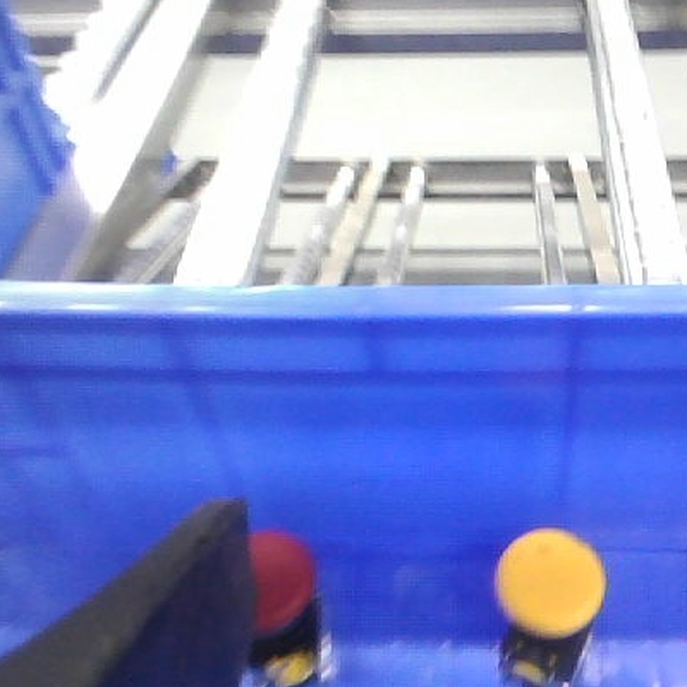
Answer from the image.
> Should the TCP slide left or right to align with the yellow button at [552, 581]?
Easy: right.
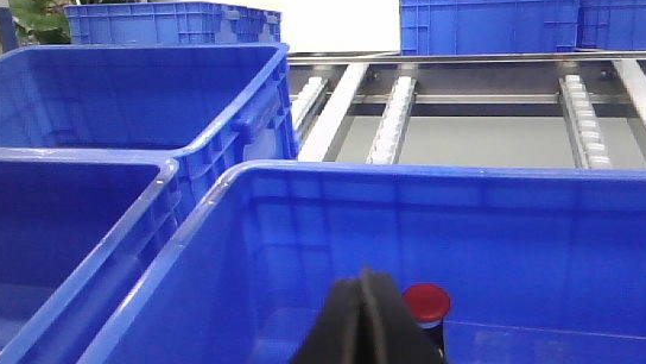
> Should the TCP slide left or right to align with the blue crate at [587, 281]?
Easy: right.
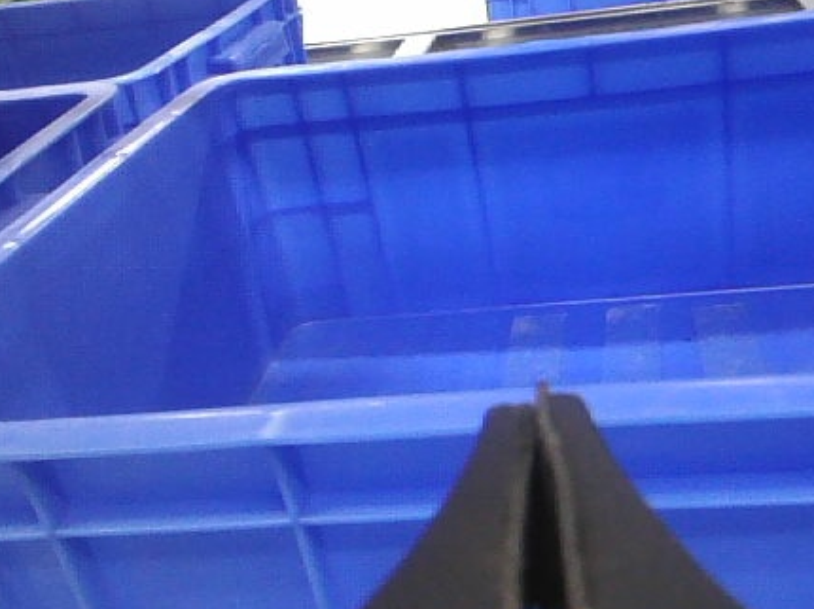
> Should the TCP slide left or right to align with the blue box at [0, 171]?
Easy: left.
